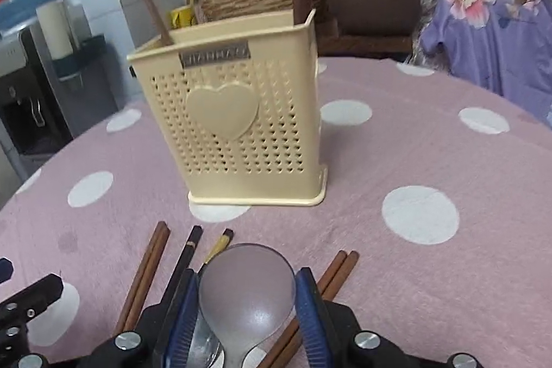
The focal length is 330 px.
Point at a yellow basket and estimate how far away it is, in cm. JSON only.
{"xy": [233, 100], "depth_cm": 23.8}
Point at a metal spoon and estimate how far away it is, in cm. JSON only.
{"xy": [248, 284], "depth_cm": 12.9}
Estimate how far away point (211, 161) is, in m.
0.290
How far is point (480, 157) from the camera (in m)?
0.285
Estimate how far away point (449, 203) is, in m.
0.252
